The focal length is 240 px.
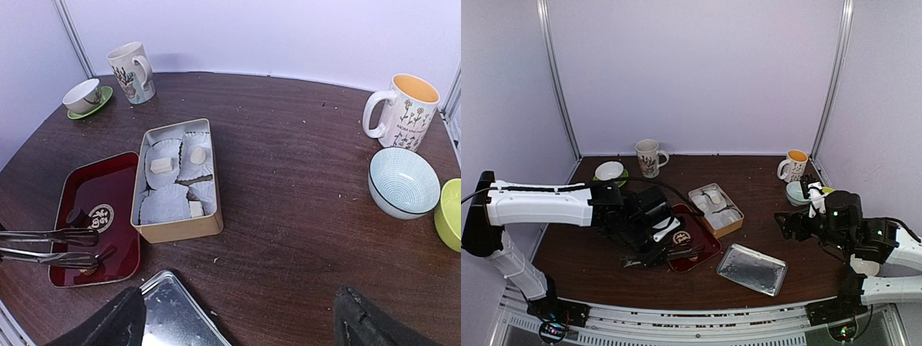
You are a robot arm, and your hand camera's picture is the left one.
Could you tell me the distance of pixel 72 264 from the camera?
261mm

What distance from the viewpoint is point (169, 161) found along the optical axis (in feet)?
1.287

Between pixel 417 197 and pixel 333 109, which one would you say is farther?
pixel 333 109

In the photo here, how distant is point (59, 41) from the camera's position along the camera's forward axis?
636 mm

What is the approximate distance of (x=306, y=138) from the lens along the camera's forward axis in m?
0.415

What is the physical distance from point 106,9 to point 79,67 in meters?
0.291

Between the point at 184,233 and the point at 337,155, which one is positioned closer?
the point at 184,233

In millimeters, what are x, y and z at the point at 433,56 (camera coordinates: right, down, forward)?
(453, -261, 384)

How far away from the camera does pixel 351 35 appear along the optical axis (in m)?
0.443

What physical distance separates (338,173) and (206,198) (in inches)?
8.13

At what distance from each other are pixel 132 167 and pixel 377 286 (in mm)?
429

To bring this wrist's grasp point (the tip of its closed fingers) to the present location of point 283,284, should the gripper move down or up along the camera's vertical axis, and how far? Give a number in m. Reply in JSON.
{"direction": "down", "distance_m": 0.079}

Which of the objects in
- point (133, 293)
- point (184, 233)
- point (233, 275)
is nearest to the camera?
point (133, 293)

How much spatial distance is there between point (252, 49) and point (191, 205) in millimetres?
436

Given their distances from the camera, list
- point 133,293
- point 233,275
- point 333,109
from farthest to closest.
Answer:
1. point 333,109
2. point 233,275
3. point 133,293

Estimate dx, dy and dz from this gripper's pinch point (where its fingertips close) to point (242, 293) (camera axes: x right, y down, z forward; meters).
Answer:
(0.008, 0.089, 0.172)

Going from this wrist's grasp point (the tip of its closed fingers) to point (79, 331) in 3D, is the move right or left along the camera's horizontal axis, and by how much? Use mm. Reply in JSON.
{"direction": "left", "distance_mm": 50}

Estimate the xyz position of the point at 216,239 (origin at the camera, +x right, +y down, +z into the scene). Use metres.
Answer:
(-0.024, 0.090, 0.315)

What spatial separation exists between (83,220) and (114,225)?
0.223 ft

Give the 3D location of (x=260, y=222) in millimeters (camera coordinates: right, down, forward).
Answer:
(35, 69, 324)

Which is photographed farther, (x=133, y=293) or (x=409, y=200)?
(x=409, y=200)

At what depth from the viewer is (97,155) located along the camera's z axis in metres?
0.462

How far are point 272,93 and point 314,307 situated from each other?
1.403 feet

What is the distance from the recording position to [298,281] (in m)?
0.264

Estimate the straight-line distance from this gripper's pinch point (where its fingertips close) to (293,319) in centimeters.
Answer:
19.3

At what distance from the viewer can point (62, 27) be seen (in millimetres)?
627

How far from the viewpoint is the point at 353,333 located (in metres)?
0.073
